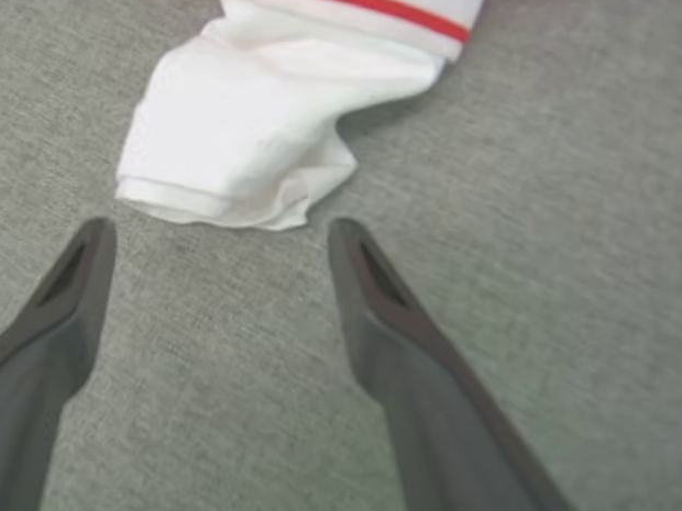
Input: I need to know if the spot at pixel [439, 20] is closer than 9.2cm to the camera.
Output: no
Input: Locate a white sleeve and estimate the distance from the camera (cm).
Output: [241, 132], 11cm
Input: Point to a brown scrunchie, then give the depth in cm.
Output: no brown scrunchie in view
